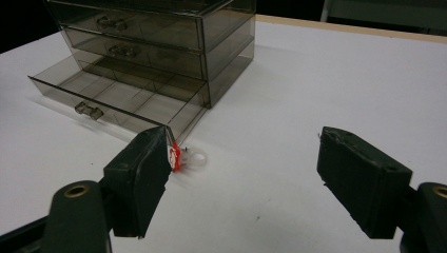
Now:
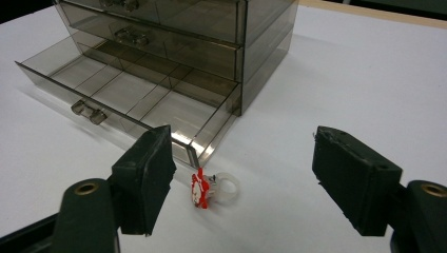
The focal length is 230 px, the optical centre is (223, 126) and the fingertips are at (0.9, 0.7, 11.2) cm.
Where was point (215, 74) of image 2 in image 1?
[188, 75]
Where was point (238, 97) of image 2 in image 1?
[207, 93]
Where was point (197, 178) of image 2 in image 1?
[173, 149]
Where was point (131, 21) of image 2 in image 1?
[122, 39]
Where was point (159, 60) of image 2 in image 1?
[146, 70]
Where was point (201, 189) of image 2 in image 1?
[175, 155]
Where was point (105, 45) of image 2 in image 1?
[102, 61]
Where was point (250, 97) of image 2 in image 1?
[218, 94]
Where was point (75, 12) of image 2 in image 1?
[77, 35]
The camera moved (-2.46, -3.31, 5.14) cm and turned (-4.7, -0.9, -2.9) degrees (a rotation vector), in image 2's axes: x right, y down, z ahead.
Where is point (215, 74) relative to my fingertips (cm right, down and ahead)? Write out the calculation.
Same point in image 1: (188, 75)
Lens distortion: small
Corrected for the turn = (188, 75) rotated by (4.7, 0.9, 2.9) degrees = (194, 53)
Parallax in x = 194 − 215 = -21 px
Pixels from centre = 194 − 223 = -29 px
Depth = (focal length × move right − pixels from centre × move ahead) ÷ parallax = (230 × (-2.46) − (-29) × 5.14) ÷ (-21) = (-565.8 − (-149.06)) ÷ (-21) = -416.74 ÷ (-21) = 19.8 cm
Right of the camera = (x − centre x) × depth ÷ focal length = (215 − 223) × 19.8 ÷ 230 = -0.7 cm
Down from the camera = (y − centre y) × depth ÷ focal length = (74 − 126) × 19.8 ÷ 230 = -4.5 cm
From the fingertips = (right, down, depth) − fingertips = (-0.7, -4.5, 19.8) − (0.9, 0.7, 11.2) = (-1.6, -5.2, 8.6) cm
Between the fingers? no
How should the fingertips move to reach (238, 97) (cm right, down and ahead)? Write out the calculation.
Same point in image 1: (207, 93)
Lens distortion: small
Corrected for the turn = (207, 93) rotated by (4.7, 0.9, 2.9) degrees = (213, 73)
Parallax in x = 213 − 238 = -25 px
Pixels from centre = 213 − 223 = -10 px
Depth = (focal length × move right − pixels from centre × move ahead) ÷ parallax = (230 × (-2.46) − (-10) × 5.14) ÷ (-25) = (-565.8 − (-51.4)) ÷ (-25) = -514.4 ÷ (-25) = 20.6 cm
Right of the camera = (x − centre x) × depth ÷ focal length = (238 − 223) × 20.6 ÷ 230 = 1.3 cm
Down from the camera = (y − centre y) × depth ÷ focal length = (97 − 126) × 20.6 ÷ 230 = -2.6 cm
From the fingertips = (right, down, depth) − fingertips = (1.3, -2.6, 20.6) − (0.9, 0.7, 11.2) = (0.4, -3.3, 9.4) cm
Between the fingers? no
